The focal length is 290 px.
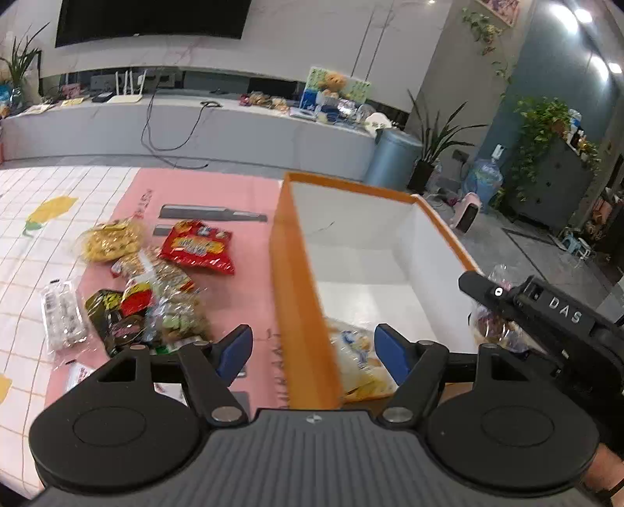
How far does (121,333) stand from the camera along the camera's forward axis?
8.77 inches

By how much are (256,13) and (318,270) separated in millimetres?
1560

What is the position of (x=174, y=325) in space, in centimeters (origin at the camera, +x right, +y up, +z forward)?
(-12.6, -5.7, 24.1)

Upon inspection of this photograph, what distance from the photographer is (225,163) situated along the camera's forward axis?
57.77 inches

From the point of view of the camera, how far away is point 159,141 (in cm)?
129.5

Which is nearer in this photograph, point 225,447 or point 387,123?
point 225,447

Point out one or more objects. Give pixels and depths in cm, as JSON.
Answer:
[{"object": "orange box", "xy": [300, 312], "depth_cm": 23.6}]

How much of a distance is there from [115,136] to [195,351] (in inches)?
65.50

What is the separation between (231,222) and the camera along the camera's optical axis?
0.433 meters

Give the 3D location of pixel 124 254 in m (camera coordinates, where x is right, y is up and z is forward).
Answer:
(-0.223, 0.009, 0.294)

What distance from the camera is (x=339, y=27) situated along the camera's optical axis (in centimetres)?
126.2

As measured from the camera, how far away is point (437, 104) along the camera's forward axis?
1.662m

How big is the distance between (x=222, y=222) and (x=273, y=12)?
1475 millimetres

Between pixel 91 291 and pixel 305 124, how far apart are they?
139.4 centimetres

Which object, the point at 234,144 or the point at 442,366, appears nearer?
the point at 442,366

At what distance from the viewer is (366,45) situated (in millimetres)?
1357

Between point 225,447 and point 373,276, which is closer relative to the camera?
point 225,447

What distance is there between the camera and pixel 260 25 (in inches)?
46.59
